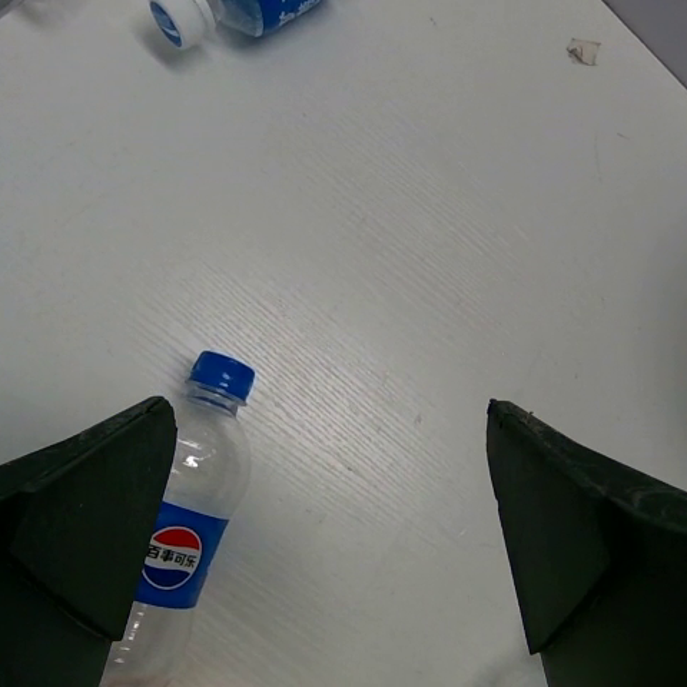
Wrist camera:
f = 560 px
Q: pointing line of jaws within 30mm of the white cap located at 179,32
A: no
Q: Figure out whether the bottle located at 211,468 lies left or right of the hand. Tell me briefly.
A: Left.
